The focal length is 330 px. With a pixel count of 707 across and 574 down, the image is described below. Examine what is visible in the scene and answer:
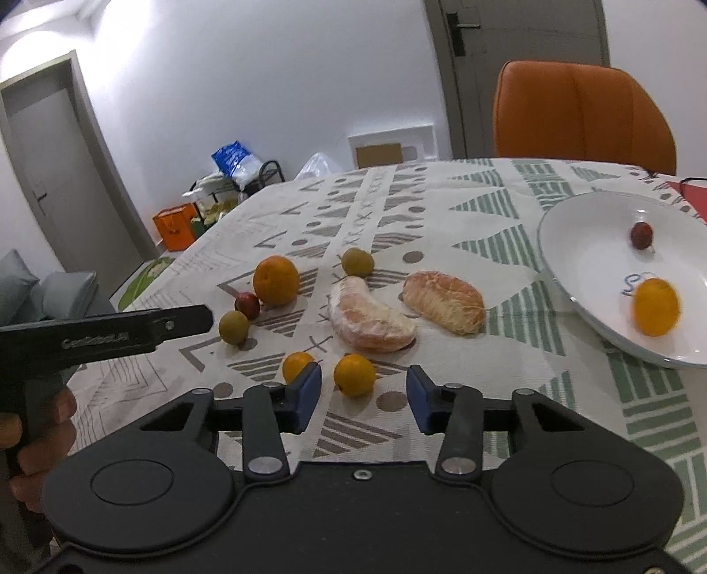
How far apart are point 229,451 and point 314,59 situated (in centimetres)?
179.1

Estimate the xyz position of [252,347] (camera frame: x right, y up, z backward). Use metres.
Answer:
(-0.089, -0.045, -0.252)

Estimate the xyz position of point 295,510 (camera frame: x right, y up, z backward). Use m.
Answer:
(-0.011, -0.036, -0.045)

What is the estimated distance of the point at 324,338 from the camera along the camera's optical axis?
9.52 inches

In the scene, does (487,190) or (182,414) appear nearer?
(182,414)

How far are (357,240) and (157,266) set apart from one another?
100.77 inches

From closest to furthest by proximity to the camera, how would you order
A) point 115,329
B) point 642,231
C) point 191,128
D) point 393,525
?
point 393,525 → point 115,329 → point 642,231 → point 191,128

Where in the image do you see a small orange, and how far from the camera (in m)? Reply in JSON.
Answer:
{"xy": [355, 375], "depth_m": 0.187}

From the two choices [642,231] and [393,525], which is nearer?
[393,525]

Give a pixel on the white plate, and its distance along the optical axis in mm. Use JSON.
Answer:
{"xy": [583, 247], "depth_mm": 232}

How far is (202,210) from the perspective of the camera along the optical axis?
1.976 meters

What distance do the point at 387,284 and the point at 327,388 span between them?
0.105m

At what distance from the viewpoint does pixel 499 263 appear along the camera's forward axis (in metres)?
0.256

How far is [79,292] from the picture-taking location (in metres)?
1.070

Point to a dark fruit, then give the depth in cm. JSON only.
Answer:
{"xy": [642, 235], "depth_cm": 21.2}

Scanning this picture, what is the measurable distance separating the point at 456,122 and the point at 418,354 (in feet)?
5.184

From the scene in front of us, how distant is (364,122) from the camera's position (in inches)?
61.83

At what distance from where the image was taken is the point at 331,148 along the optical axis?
171.4 centimetres

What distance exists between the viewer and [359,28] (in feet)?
4.055

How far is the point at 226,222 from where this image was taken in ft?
1.608
